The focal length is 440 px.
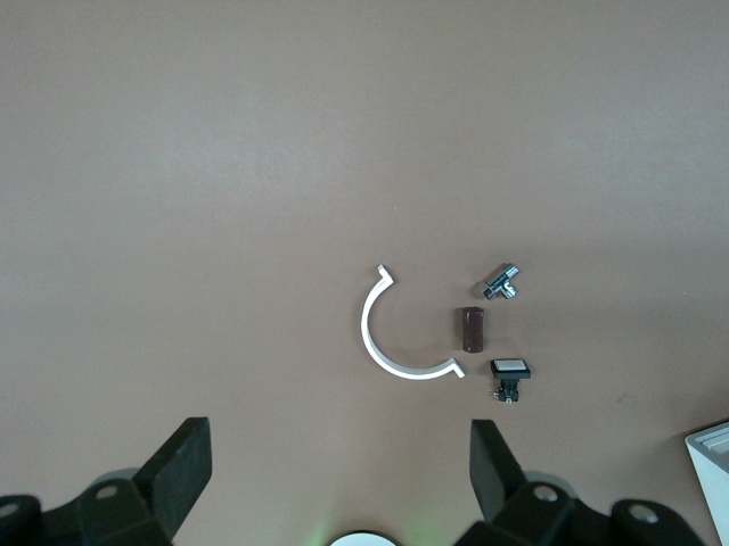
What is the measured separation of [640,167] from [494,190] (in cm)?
19.7

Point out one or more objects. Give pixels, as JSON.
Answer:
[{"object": "cabinet", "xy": [712, 478]}]

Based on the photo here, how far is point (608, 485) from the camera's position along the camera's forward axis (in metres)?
0.683

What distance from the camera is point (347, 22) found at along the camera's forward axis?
57.6 centimetres

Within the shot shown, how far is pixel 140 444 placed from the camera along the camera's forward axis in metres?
0.708

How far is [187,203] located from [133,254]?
11.5 centimetres

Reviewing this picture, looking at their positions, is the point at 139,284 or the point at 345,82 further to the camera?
the point at 139,284

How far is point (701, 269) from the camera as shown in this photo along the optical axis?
61.4 cm

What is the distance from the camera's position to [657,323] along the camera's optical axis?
2.072ft

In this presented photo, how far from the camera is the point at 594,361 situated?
64.7cm

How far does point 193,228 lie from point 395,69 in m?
0.359

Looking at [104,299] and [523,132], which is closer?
[523,132]

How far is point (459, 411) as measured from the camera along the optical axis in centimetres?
67.1

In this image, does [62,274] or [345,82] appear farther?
[62,274]

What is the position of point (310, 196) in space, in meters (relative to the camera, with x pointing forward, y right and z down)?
(0.621, -0.081, -0.115)

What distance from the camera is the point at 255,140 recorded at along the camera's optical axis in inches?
24.02

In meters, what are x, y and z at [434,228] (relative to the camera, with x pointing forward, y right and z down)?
(0.621, 0.093, -0.070)

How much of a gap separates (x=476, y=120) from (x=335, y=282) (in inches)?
11.69
